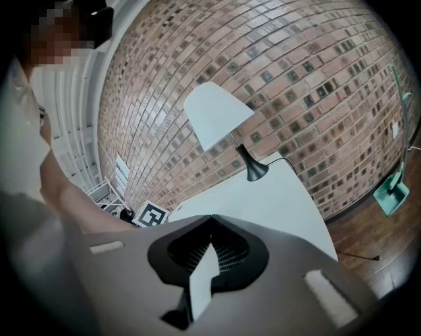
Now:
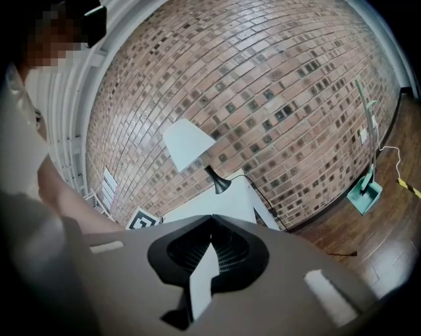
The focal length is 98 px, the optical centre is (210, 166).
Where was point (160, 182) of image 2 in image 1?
[176, 166]
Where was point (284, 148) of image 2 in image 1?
[325, 131]
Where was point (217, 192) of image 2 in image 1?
[250, 179]
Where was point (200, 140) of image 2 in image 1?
[235, 108]
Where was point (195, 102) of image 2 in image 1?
[222, 69]
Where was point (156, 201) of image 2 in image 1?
[171, 188]
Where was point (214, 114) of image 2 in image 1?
[247, 83]
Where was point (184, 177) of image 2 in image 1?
[205, 161]
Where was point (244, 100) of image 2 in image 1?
[282, 69]
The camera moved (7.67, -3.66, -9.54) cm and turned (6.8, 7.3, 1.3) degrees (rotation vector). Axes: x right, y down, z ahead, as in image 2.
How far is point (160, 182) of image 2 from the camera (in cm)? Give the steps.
Match in image 1: (176, 166)
Lens distortion: small
Corrected for the turn = (176, 166) rotated by (-6.8, -7.3, -1.3) degrees = (161, 179)
Disparity in y = 179 - 182 = -3 px, too small to triangulate
Estimated depth ≈ 71.1 cm
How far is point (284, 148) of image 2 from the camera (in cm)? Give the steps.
Match in image 1: (325, 131)
Lens distortion: too large to triangulate
Estimated depth ≈ 44.2 cm
